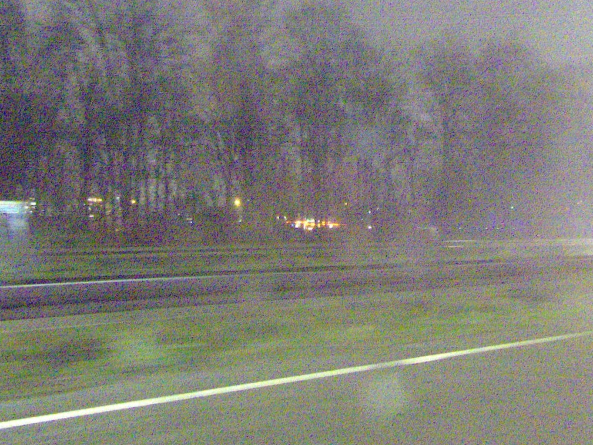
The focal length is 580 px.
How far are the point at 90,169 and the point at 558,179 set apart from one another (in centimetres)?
2362

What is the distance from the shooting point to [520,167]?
3072 centimetres

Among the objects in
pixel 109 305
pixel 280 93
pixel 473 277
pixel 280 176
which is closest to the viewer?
pixel 109 305

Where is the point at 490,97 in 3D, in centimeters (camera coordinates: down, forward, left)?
(-677, 3227, -1088)

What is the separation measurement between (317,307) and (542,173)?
2807cm

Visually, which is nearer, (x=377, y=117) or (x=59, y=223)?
(x=59, y=223)

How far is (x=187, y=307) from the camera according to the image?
665 cm

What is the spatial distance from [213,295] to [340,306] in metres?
2.03

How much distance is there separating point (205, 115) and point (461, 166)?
14.8m

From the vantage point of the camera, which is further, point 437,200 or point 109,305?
point 437,200

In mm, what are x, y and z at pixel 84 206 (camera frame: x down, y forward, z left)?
(-527, 19190, 7013)

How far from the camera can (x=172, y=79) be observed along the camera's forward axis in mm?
24692

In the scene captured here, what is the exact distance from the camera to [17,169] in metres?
29.0

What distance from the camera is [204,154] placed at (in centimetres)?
2357

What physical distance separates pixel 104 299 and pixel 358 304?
367 centimetres

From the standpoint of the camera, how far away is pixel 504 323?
24.2ft

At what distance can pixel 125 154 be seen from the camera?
33.9m

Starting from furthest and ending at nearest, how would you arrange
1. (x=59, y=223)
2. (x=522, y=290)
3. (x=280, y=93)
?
(x=280, y=93), (x=59, y=223), (x=522, y=290)

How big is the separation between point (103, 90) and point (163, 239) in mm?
16336

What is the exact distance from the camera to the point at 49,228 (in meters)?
17.4

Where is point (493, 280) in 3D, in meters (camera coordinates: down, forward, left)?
(0.85, 8.91, -3.03)

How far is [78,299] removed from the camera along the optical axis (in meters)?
5.63

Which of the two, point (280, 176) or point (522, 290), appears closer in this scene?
point (522, 290)
